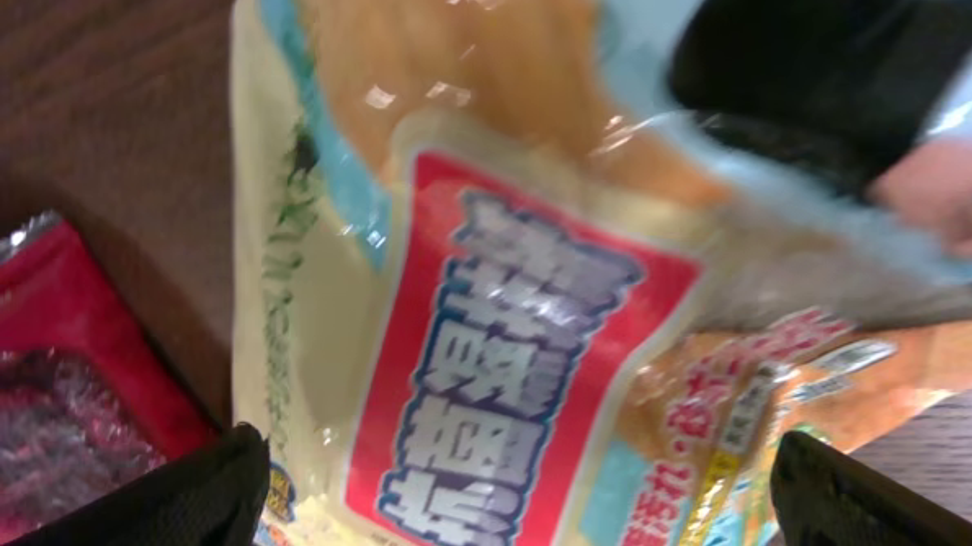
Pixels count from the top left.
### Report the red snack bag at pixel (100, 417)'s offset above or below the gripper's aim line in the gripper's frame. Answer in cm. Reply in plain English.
The up/down offset of the red snack bag at pixel (100, 417) from the tool axis, in the gripper frame, is 2.9 cm down.

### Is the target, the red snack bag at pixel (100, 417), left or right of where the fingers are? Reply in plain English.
In the photo, the red snack bag at pixel (100, 417) is found to the left of the gripper.

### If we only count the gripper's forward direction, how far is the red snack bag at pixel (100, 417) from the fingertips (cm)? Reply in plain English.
Ignoring sideways offset, the red snack bag at pixel (100, 417) is ahead of the fingertips along the gripper's pointing direction by 4.3 cm.

